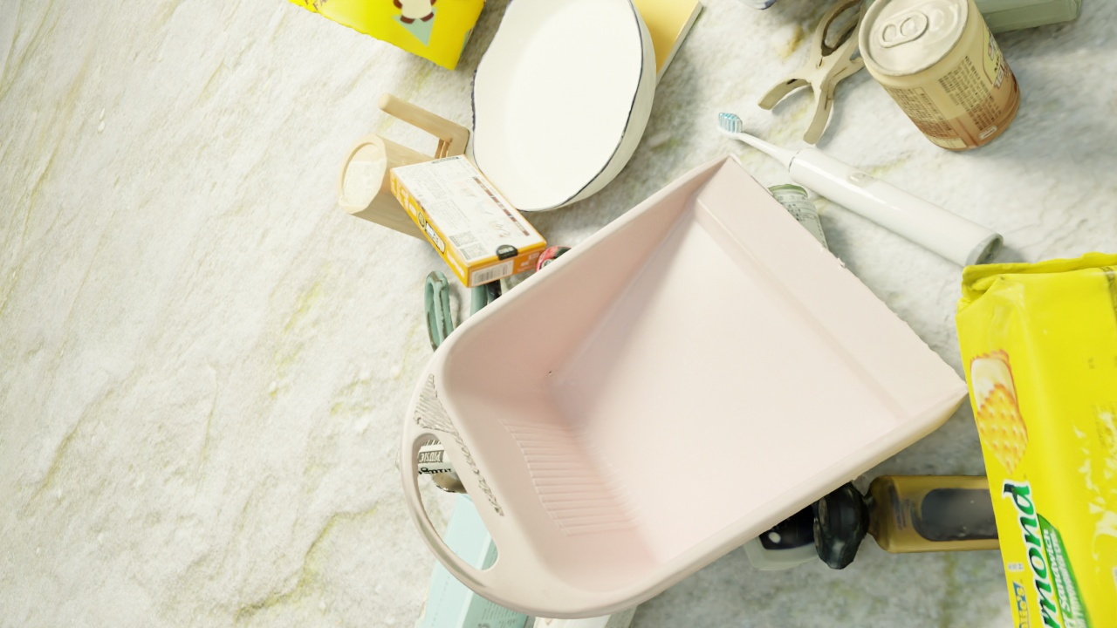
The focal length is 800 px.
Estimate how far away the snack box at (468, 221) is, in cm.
69.1
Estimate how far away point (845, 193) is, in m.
0.522
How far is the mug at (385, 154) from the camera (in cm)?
78.3
